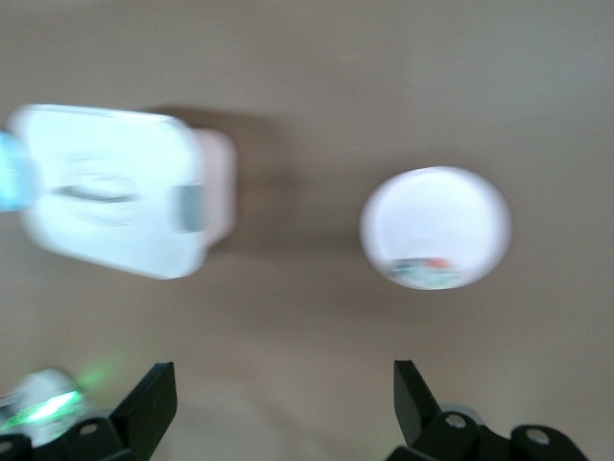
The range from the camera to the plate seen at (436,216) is 54.1 centimetres.
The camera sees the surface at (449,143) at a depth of 51.5 centimetres.
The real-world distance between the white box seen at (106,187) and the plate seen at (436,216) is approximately 48.9 centimetres.
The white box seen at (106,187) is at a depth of 54.9 centimetres.
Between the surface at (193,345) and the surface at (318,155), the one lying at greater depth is the surface at (193,345).
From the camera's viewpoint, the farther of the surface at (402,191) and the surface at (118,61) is the surface at (118,61).
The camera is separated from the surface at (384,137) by 54.3 centimetres.
